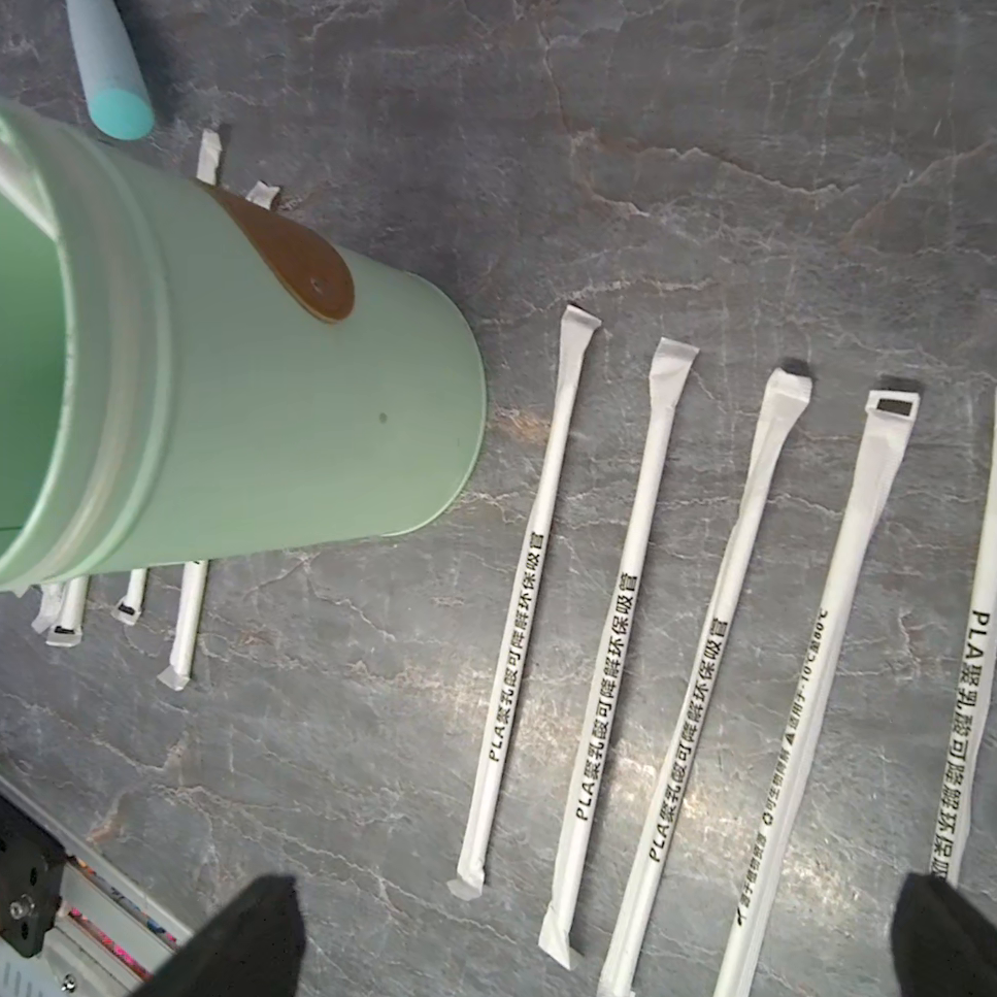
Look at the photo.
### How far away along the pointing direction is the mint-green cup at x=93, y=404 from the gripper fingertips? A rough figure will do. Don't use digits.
seventy-four millimetres

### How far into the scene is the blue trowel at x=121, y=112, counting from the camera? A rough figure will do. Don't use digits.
three hundred eleven millimetres

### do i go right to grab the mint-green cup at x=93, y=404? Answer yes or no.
no

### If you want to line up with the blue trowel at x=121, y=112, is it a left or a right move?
left

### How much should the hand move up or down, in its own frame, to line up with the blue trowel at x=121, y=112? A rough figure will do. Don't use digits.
up: one hundred four millimetres

